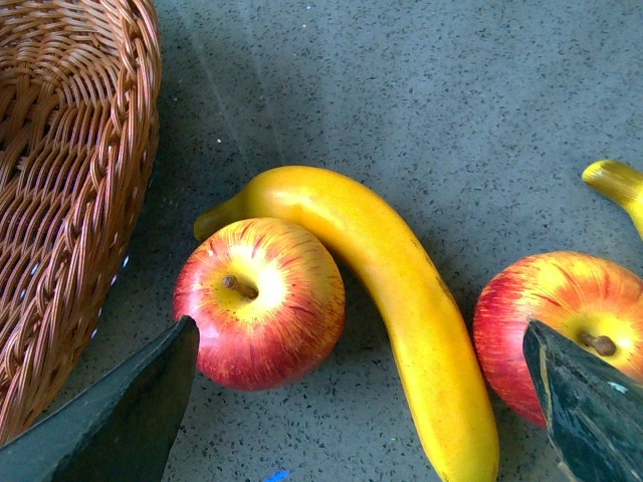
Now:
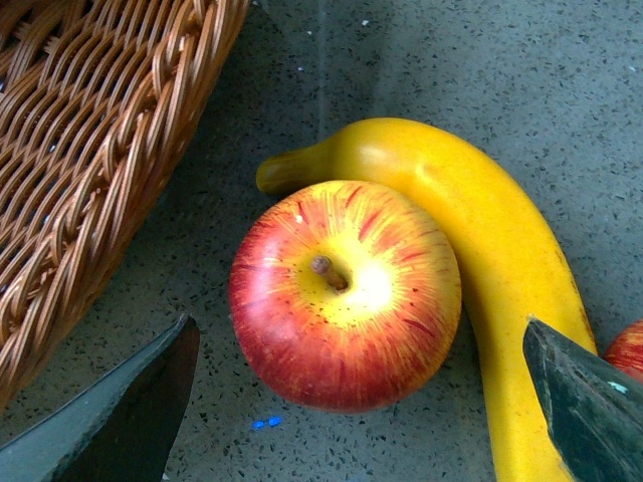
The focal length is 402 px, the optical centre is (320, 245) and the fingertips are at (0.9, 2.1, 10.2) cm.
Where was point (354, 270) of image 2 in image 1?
[256, 281]
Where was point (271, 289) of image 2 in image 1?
[197, 305]
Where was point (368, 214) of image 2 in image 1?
[256, 239]
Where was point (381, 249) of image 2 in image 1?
[267, 262]
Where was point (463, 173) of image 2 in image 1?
[335, 196]
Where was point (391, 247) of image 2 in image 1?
[273, 259]
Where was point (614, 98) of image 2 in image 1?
[459, 116]
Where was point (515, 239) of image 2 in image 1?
[380, 236]
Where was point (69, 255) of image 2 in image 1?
[50, 308]
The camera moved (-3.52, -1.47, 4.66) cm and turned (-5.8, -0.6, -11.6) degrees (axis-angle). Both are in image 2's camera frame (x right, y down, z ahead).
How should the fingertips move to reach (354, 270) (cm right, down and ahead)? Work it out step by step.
Same point in image 1: (256, 281)
Lens distortion: small
With the camera's turn undone = (256, 281) rotated by (5.8, 0.6, 11.6) degrees = (259, 227)
Parallax in x = 259 - 354 = -95 px
Pixels from centre = 259 - 320 = -61 px
Depth = (focal length * move right - pixels from centre * move ahead) / parallax = (402 * (-3.52) - (-61) * 4.66) / (-95) = (-1415.04 - (-284.26)) / (-95) = -1130.78 / (-95) = 11.9 cm
Right of the camera = (x - centre x) * depth / focal length = (354 - 320) * 11.9 / 402 = 1.0 cm
Down from the camera = (y - centre y) * depth / focal length = (270 - 245) * 11.9 / 402 = 0.7 cm
Offset = (right, down, depth) - fingertips = (1.0, 0.7, 11.9) - (0.9, 2.1, 10.2) = (0.1, -1.4, 1.7) cm
Would the fingertips close on that exact spot? no
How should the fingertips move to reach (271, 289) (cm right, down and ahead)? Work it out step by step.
Same point in image 1: (197, 305)
Lens distortion: small
With the camera's turn undone = (197, 305) rotated by (5.8, 0.6, 11.6) degrees = (197, 239)
Parallax in x = 197 - 271 = -74 px
Pixels from centre = 197 - 320 = -123 px
Depth = (focal length * move right - pixels from centre * move ahead) / parallax = (402 * (-3.52) - (-123) * 4.66) / (-74) = (-1415.04 - (-573.18)) / (-74) = -841.86 / (-74) = 11.4 cm
Right of the camera = (x - centre x) * depth / focal length = (271 - 320) * 11.4 / 402 = -1.4 cm
Down from the camera = (y - centre y) * depth / focal length = (289 - 245) * 11.4 / 402 = 1.2 cm
Offset = (right, down, depth) - fingertips = (-1.4, 1.2, 11.4) - (0.9, 2.1, 10.2) = (-2.3, -0.9, 1.2) cm
Would the fingertips close on that exact spot? no
